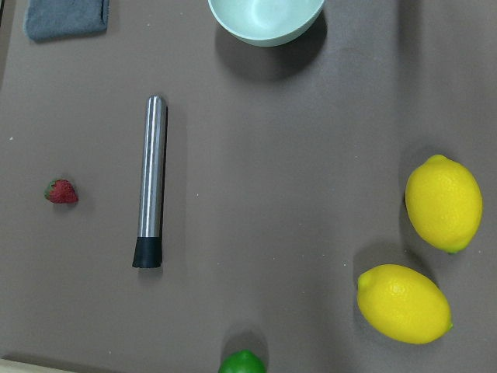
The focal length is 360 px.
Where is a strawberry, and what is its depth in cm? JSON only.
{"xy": [59, 192], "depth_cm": 44.1}
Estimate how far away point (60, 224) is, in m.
0.466
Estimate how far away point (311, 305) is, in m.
0.391
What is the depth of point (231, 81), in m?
0.436
